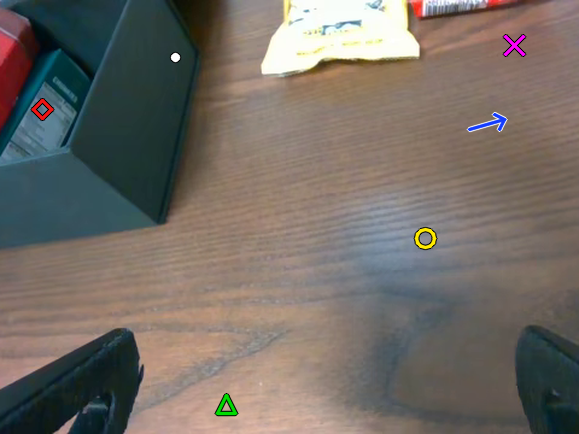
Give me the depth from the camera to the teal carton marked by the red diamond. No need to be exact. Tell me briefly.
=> Roughly 320 millimeters.
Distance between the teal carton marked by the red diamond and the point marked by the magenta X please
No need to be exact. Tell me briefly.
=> I'd say 350 millimeters.
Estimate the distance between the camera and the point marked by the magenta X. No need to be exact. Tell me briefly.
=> I'd estimate 246 millimeters.
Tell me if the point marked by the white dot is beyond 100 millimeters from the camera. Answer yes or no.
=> Yes.
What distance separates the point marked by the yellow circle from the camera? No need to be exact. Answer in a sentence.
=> The camera is 199 millimeters from the point marked by the yellow circle.
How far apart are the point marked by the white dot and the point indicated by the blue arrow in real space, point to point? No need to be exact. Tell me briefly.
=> Close to 243 millimeters.
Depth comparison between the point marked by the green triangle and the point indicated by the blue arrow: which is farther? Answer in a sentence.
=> The point indicated by the blue arrow is the farther one.
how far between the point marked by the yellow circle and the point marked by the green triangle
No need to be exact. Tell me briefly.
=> Looks like 129 millimeters.
